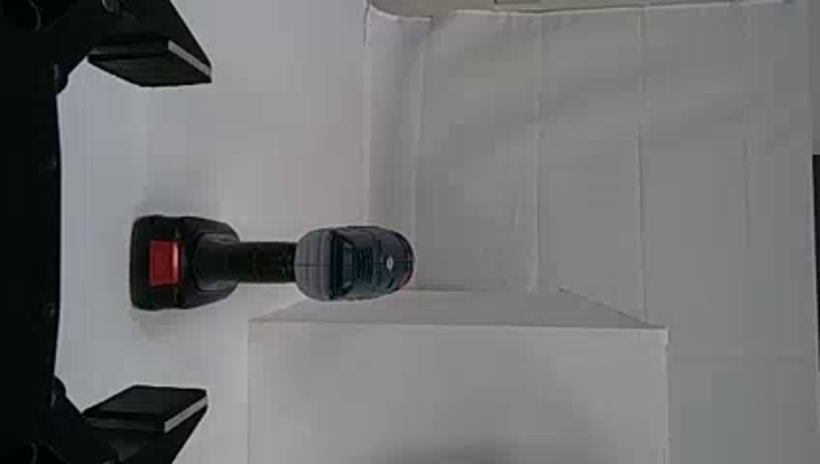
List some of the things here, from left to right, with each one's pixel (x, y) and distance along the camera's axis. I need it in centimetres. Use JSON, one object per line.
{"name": "black cordless drill", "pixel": [176, 261], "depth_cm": 26.6}
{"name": "white box", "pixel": [409, 377], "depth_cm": 40.5}

